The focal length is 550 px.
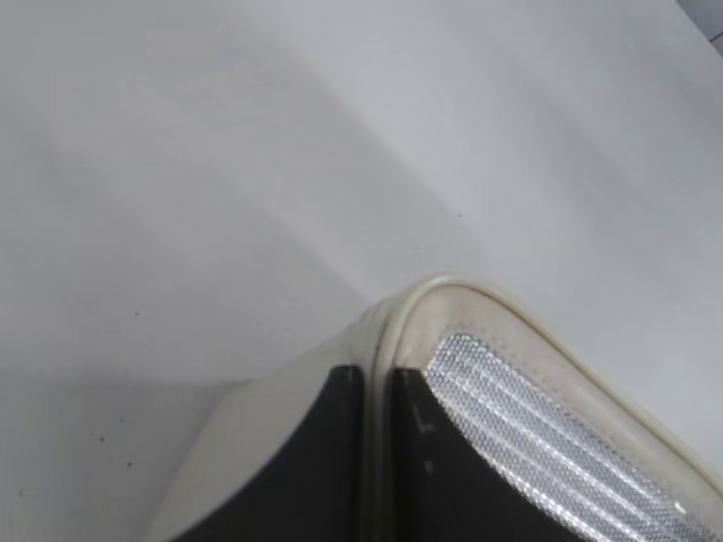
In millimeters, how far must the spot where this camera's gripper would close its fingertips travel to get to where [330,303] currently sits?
171

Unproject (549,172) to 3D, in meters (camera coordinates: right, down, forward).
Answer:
(0.135, -0.058, 0.399)

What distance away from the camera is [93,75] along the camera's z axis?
10.35 inches

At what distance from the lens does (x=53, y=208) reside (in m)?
0.237

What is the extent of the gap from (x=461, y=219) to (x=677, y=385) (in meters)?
0.200

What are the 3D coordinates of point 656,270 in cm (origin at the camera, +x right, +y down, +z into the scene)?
(22.3, 1.3, 42.3)

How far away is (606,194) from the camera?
42.2cm

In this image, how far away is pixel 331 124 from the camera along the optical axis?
0.323 m

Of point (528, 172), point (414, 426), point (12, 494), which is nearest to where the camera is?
point (414, 426)

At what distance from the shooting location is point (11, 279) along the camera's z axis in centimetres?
22.2

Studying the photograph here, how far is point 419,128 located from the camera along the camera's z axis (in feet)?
1.162

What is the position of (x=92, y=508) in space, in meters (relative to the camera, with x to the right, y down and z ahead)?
(-0.103, 0.098, 0.214)

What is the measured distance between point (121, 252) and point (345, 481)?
20.1 cm

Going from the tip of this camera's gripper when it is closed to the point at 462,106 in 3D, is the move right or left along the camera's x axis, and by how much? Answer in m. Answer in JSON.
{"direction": "right", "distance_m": 0.066}

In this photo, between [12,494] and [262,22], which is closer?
[12,494]

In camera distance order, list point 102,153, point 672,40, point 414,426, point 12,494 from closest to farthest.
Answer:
point 414,426 < point 12,494 < point 102,153 < point 672,40

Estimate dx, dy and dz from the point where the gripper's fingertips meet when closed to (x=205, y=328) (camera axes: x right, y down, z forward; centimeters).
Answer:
(-7.5, -0.1, 13.6)

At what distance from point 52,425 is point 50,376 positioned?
1.8cm

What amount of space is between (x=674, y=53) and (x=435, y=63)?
30.1cm

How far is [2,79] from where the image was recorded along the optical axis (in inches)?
9.52

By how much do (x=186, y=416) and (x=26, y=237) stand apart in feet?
0.325

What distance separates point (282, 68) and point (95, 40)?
96 mm

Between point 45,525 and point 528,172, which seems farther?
point 528,172

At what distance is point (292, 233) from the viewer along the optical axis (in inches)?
11.45

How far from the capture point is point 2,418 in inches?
8.16

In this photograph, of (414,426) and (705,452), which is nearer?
(414,426)

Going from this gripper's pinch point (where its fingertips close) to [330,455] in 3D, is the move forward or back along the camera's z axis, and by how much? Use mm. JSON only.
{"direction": "back", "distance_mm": 39}
